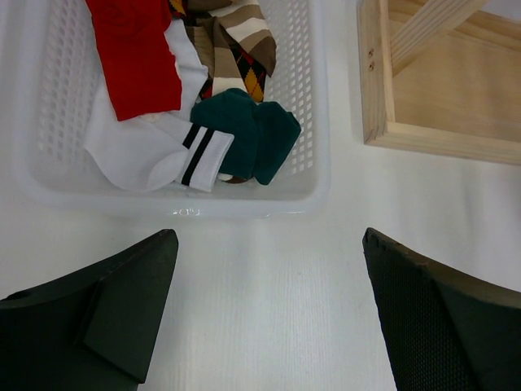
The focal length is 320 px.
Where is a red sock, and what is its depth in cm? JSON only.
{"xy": [138, 61], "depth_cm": 33.1}
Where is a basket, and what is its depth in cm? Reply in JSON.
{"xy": [57, 173], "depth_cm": 26.8}
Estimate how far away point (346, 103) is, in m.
0.456
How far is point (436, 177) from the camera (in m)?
0.477
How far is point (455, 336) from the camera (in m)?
0.073
